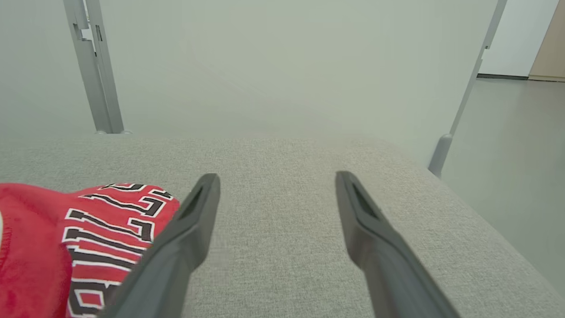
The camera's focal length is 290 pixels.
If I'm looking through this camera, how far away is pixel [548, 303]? Pixel [548, 303] sits about 26.8 centimeters away.
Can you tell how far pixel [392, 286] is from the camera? It's about 6.8 centimeters away.
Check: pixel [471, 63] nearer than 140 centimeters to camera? Yes
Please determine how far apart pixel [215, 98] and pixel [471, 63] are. That's roughly 71.5 centimeters.
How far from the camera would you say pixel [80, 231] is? 18.8 centimeters, roughly.
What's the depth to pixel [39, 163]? Looks like 35.6 centimeters.
